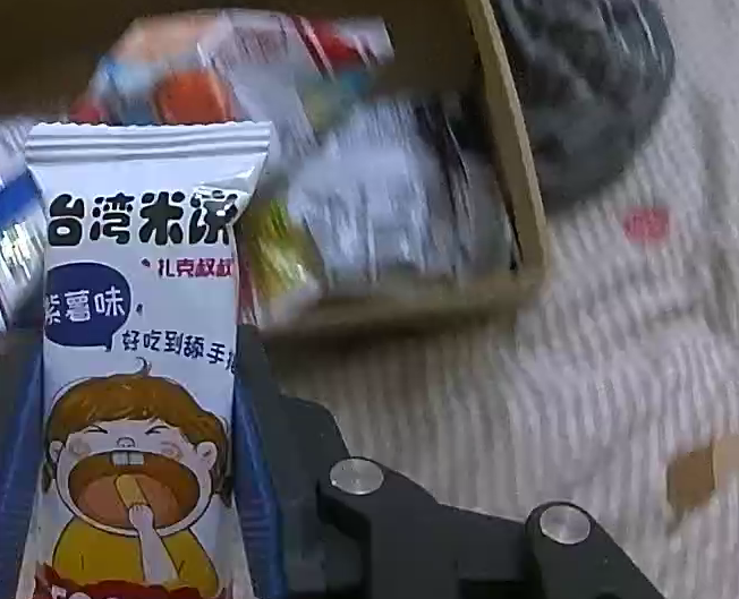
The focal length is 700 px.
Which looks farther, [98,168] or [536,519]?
[98,168]

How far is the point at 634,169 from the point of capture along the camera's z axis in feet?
0.999

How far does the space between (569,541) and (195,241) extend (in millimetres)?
68

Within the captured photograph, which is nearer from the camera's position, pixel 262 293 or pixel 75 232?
pixel 75 232

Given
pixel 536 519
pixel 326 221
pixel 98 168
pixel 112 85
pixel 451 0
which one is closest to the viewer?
pixel 536 519

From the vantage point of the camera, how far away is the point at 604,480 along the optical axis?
9.56 inches

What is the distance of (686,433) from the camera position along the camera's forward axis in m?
0.243

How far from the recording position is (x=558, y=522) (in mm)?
80

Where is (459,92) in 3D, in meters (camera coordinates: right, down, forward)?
(0.046, -0.095, 0.322)

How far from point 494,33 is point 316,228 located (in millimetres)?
101

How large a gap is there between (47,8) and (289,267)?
0.626ft

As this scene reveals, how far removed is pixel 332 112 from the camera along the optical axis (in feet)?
0.884

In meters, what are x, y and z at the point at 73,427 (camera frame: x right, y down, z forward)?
(-0.042, 0.020, 0.094)

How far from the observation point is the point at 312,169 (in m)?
0.270

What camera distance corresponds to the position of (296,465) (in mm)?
87

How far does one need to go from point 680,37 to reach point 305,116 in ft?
0.669

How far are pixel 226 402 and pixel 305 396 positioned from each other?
17.4 cm

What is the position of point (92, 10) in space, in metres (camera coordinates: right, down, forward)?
(-0.140, -0.150, 0.319)

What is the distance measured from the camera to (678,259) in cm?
28.3

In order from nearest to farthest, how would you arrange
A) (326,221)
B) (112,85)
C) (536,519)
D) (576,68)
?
(536,519) < (112,85) < (326,221) < (576,68)

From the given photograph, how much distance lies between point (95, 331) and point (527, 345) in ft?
0.711

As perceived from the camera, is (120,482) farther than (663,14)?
No

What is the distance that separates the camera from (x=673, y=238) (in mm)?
288
